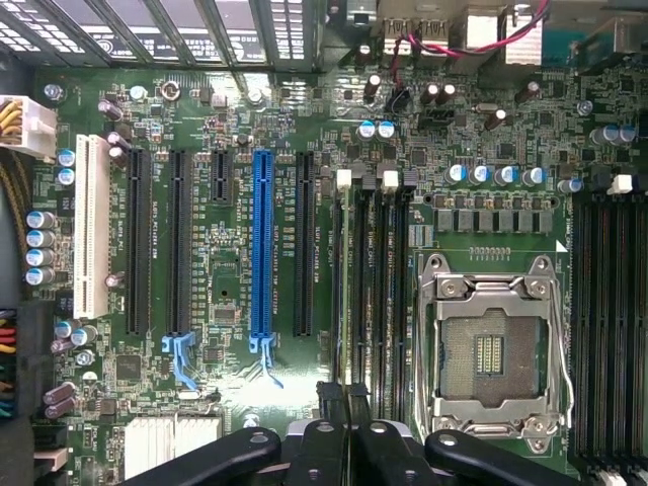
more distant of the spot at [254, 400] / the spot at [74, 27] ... the spot at [254, 400]
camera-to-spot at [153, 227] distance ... 8 in
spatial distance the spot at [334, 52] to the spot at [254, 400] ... 7 in
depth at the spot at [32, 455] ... 7 in
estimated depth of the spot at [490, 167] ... 8 in
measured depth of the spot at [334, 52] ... 8 in
